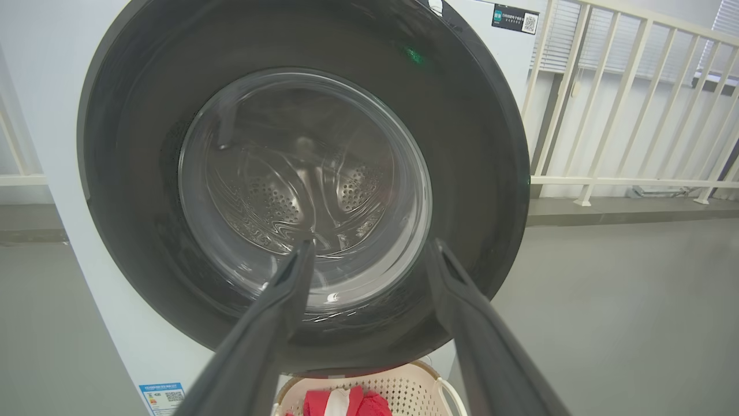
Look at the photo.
Going by depth from the camera, is the surface at (637, 172) the nearer one relative to the surface at (155, 228)? (Y/N)
Answer: N
Going by depth from the camera, is the surface at (120, 303) the nearer one relative to the surface at (129, 265)? (Y/N)
Answer: N
Going by depth from the camera, is the surface at (85, 171) the nearer one relative to the surface at (338, 396)? (Y/N)
Answer: Y
How far are the surface at (85, 171) and the surface at (120, 303) from each other in millimeters?
Answer: 205 mm
Taking 2400 mm as the threshold, is the surface at (589, 140) beyond it from the camera? (Y/N)
Answer: N
how far the surface at (155, 228) from the surface at (129, 265)
(Unit: millimeters)
Answer: 52 mm
Now find how far the surface at (589, 140) is from the surface at (637, 172). (Unit: millimeters)
Answer: 419 mm
